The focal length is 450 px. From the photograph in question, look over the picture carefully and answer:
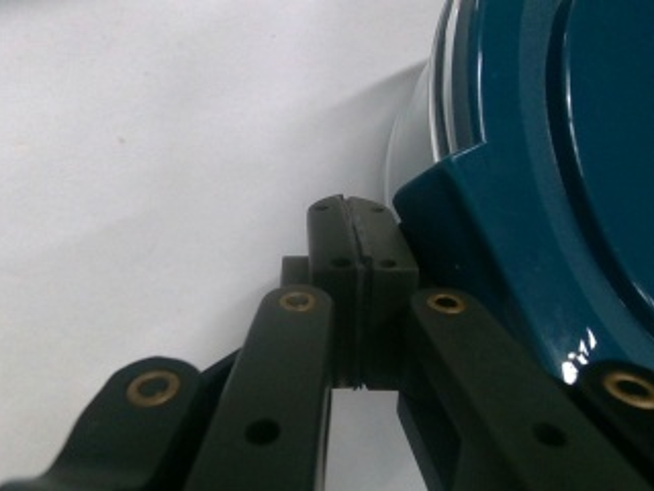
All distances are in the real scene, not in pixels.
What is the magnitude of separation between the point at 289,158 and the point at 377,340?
0.242 ft

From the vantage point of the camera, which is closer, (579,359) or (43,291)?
(579,359)

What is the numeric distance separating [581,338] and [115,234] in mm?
110

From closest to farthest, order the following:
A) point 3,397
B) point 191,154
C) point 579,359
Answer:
point 579,359, point 3,397, point 191,154

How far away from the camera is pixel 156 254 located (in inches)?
4.71

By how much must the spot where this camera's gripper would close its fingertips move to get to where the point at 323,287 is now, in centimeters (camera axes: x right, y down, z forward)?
(-0.3, 1.3, -2.3)

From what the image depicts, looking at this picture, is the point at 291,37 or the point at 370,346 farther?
the point at 291,37

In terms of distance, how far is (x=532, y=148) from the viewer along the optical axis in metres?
0.085

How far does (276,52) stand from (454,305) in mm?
107

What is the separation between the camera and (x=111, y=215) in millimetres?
118

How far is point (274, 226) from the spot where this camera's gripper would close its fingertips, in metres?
0.031

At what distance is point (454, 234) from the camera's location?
3.32 inches

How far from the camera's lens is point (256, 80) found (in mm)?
140

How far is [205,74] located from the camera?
5.31 inches

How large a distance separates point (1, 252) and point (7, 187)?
17mm

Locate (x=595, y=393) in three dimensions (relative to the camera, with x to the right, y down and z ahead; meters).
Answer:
(0.037, 0.020, 0.061)

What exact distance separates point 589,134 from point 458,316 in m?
0.048

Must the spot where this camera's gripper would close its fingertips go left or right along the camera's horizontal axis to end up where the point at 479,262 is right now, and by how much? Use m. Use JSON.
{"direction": "right", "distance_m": 0.026}

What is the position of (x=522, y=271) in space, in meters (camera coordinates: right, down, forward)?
(0.035, 0.005, 0.080)

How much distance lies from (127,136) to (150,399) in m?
0.089

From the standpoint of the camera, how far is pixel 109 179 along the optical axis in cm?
11.9

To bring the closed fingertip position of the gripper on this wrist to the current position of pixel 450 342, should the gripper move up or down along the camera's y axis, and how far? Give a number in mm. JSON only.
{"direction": "down", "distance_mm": 19}

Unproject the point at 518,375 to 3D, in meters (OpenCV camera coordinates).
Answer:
(0.026, 0.018, 0.061)

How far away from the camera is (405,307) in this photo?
83 mm

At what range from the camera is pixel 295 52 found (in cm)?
14.7

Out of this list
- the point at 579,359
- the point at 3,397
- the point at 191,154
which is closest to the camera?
the point at 579,359

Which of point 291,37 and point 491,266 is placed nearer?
point 491,266
